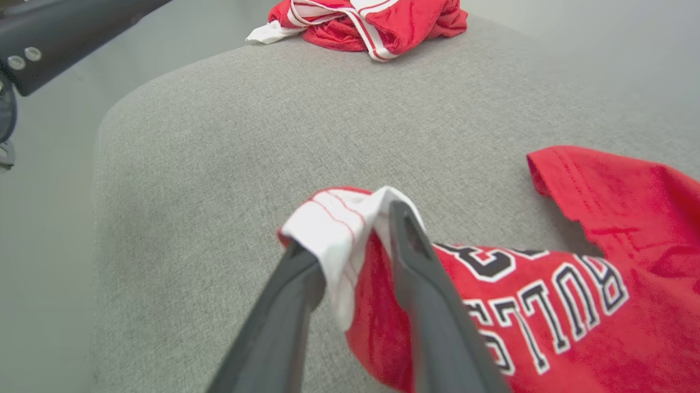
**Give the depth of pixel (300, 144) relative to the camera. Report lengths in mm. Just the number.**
258

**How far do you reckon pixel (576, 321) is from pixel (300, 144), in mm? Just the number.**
205

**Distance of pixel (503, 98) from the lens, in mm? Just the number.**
281

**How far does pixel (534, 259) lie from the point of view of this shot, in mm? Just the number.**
125

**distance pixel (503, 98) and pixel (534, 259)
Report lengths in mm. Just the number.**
201

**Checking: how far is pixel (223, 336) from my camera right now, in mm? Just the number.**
172

